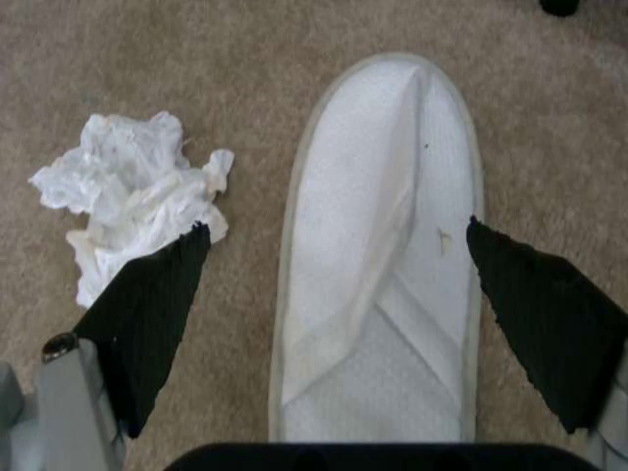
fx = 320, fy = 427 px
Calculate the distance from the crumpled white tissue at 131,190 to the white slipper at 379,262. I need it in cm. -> 15
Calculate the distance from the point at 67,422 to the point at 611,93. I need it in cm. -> 31
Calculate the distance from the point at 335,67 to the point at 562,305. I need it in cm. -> 21
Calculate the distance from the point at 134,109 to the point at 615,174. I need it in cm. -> 34
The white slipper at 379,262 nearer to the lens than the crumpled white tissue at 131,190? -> Yep
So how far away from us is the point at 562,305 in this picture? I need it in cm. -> 8
